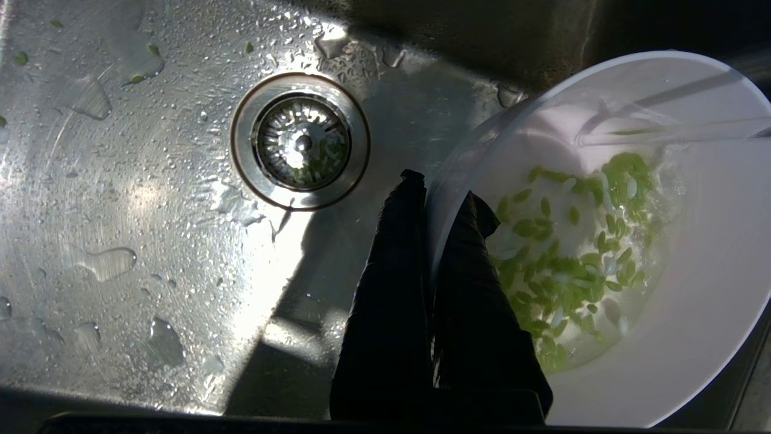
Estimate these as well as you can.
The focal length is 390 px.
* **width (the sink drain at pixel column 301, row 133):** 12 cm
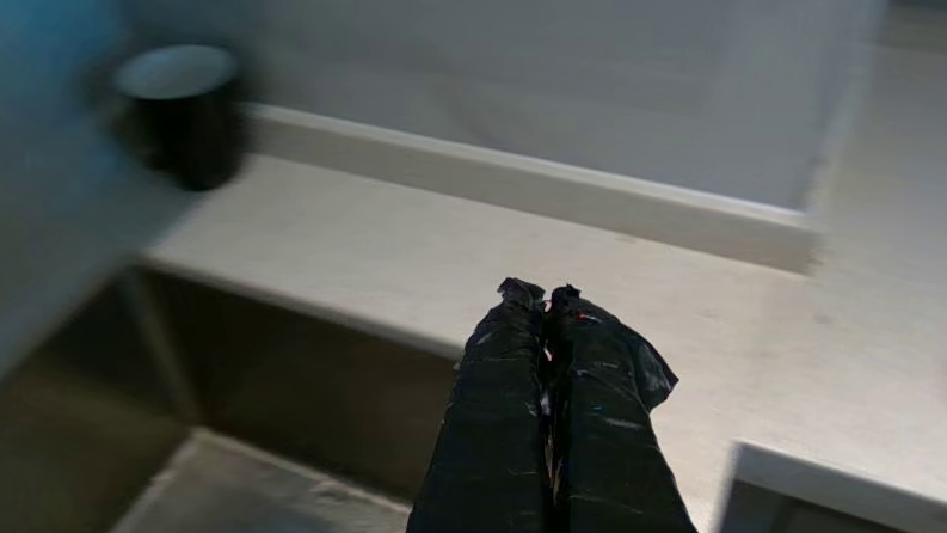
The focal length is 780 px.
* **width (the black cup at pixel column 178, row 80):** 9 cm
